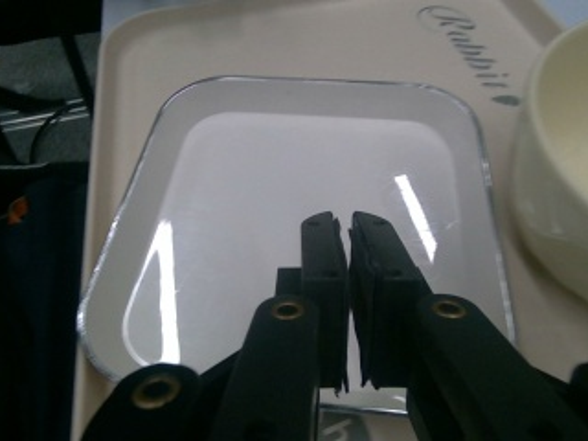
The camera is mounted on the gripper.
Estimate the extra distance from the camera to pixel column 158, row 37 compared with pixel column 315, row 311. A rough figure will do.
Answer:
Roughly 190 millimeters
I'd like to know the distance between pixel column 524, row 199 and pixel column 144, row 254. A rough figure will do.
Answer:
Roughly 152 millimeters
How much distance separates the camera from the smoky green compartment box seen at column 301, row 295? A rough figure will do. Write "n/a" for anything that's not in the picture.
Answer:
n/a
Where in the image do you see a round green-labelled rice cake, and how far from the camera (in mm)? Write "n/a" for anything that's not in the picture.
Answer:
n/a
